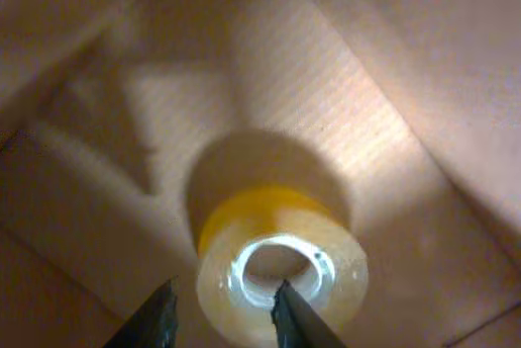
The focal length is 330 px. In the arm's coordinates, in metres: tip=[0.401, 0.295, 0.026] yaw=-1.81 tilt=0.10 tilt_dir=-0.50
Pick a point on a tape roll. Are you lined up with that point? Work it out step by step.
Tape roll: pixel (283, 272)
Going straight down, the gripper lands at: (225, 279)
Error right in the image ~ 0.022 m
Error up in the image ~ -0.011 m (measured in the arm's xy plane; from this camera angle, the point appears above the landing spot)
Image right, in the arm's axes = (cos(yaw), sin(yaw)) = (cos(-1.81), sin(-1.81)) = (-0.237, -0.972)
Image up, in the arm's axes = (-sin(yaw), cos(yaw)) = (0.972, -0.237)
Move = error right * image right + error up * image up = 0.022 * (-0.237, -0.972) + (-0.011) * (0.972, -0.237) = (-0.016, -0.019) m
New position = tip + move = (0.401, 0.295) + (-0.016, -0.019) = (0.385, 0.276) m
Length of the move = sqrt((-0.016)**2 + (-0.019)**2) = 0.025 m
Lined up (within 0.02 m)? 0.025 >= 0.02, so no
